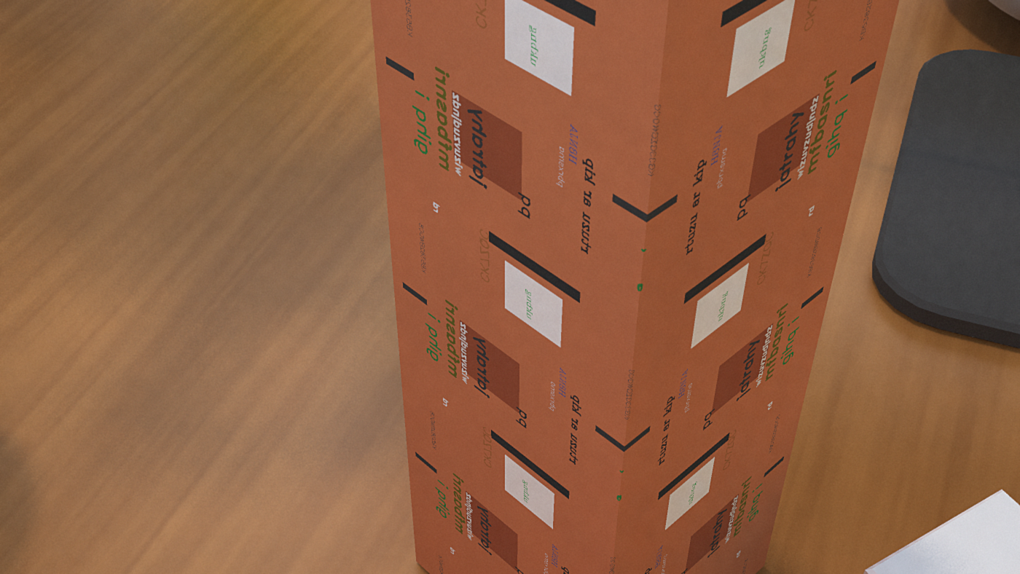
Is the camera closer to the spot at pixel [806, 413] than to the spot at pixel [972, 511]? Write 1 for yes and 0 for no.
0
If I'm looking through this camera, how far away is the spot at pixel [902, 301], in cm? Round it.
Estimated at 42 cm.
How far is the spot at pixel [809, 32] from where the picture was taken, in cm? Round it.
I'd say 21 cm.
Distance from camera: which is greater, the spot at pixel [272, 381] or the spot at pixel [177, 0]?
The spot at pixel [177, 0] is farther.
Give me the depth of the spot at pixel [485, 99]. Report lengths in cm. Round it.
22 cm or so.
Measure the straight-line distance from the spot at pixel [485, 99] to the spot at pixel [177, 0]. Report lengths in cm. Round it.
About 40 cm, straight-line.
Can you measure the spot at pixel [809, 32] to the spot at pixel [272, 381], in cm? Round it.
They're about 24 cm apart.
